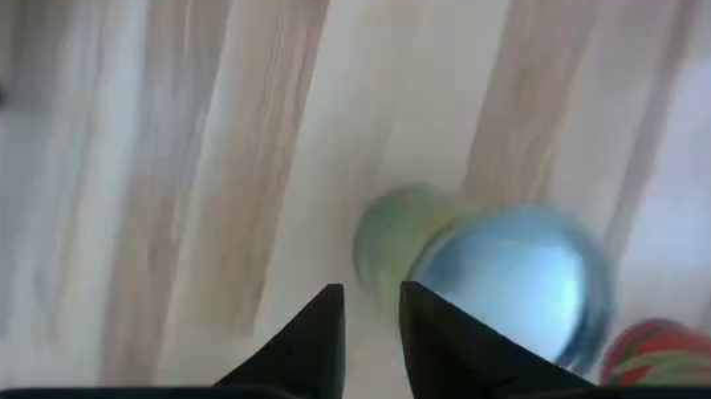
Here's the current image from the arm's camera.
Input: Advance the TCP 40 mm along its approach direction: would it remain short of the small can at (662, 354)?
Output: Yes
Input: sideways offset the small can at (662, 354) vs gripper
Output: Right 164 mm
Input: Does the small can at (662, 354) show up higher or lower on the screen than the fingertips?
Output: Lower
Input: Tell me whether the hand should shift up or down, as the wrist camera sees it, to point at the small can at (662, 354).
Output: Down
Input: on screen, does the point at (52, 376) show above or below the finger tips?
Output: Below
